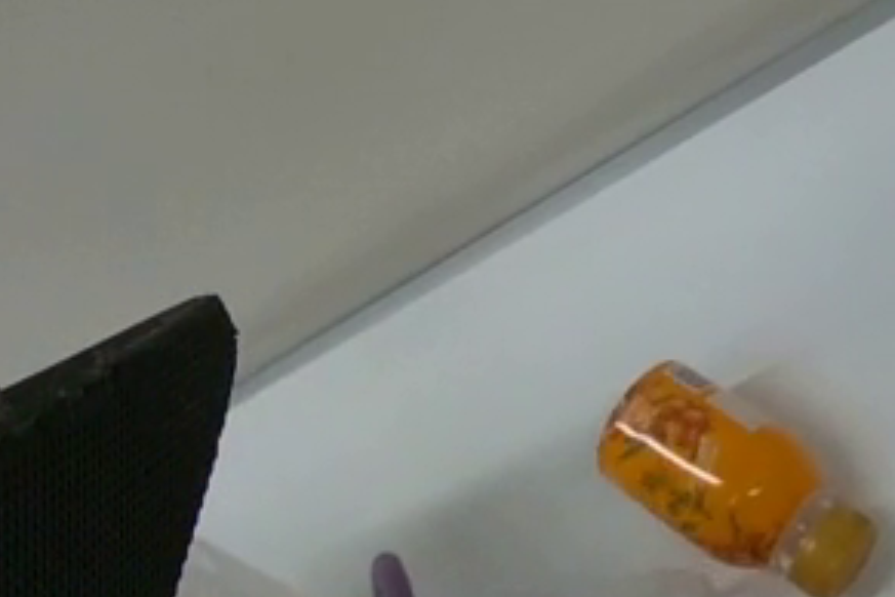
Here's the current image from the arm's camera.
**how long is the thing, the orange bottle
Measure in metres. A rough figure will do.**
roughly 0.12 m

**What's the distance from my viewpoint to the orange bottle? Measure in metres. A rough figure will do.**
roughly 0.50 m

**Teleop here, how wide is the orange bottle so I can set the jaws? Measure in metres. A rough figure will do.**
roughly 0.06 m

